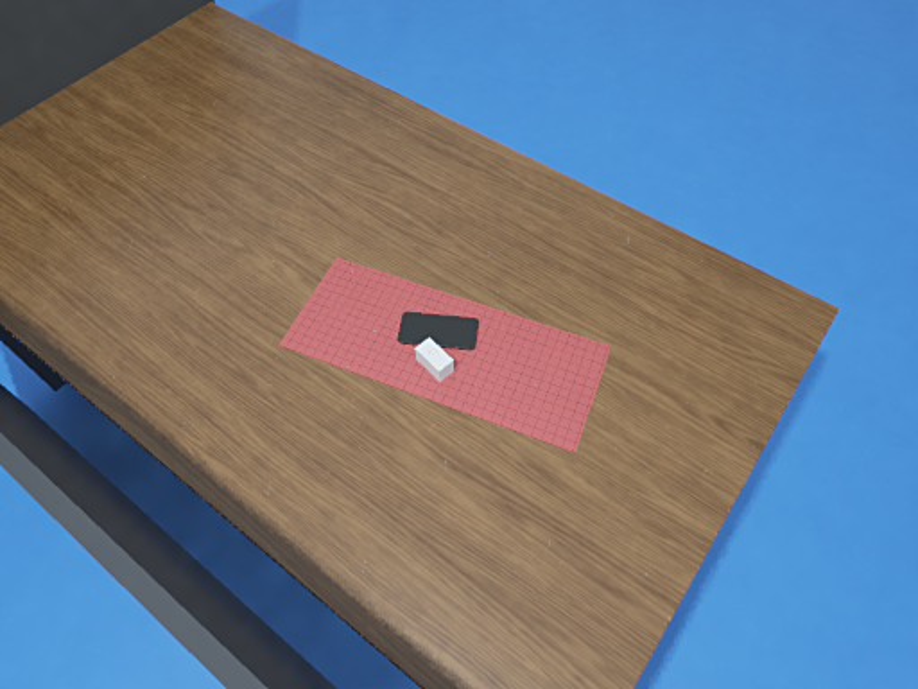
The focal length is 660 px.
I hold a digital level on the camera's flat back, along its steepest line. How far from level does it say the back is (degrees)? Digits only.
33
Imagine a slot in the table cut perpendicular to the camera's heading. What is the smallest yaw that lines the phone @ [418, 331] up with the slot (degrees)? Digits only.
7
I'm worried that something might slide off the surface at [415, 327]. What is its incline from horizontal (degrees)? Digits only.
0
